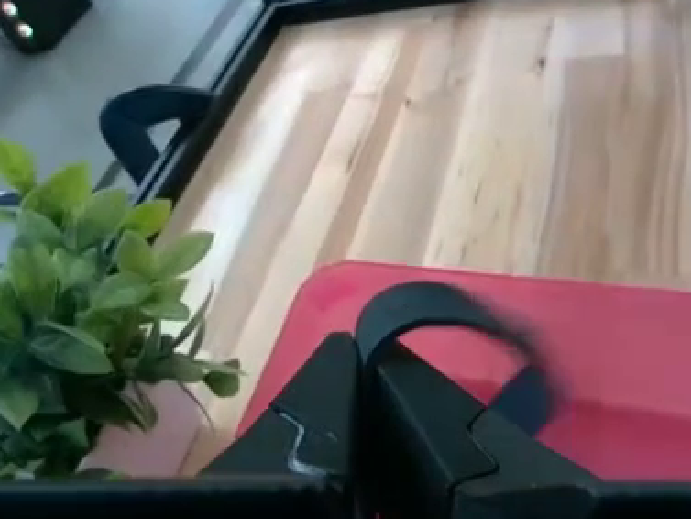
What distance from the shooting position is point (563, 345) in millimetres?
244

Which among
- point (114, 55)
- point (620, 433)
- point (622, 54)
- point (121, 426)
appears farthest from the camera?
point (114, 55)

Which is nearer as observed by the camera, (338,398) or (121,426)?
(338,398)

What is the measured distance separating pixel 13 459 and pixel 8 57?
3.61 meters

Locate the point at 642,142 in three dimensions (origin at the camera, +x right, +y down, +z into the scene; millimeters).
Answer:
(158, -63, 323)

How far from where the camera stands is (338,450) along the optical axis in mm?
64

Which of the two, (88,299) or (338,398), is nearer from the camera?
(338,398)

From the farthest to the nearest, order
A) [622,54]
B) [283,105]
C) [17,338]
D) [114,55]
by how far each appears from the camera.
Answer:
[114,55] → [283,105] → [622,54] → [17,338]

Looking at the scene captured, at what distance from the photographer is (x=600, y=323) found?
235 mm

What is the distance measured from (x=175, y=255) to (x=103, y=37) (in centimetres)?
317.0

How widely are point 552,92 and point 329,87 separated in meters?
0.16

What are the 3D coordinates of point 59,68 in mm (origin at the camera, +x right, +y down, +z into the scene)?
(-1422, -948, 2867)

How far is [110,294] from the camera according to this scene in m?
0.20

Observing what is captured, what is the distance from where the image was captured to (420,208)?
0.34m

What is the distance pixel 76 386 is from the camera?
19.6 cm

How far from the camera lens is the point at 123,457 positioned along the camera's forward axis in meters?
0.21

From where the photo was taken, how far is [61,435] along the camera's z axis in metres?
0.20

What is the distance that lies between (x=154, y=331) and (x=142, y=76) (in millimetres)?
2629

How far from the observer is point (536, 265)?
293 millimetres

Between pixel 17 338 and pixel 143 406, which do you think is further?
pixel 143 406

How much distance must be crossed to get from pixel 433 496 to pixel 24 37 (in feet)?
11.57

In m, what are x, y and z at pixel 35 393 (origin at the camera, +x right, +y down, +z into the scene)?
(-0.097, 0.042, 0.179)
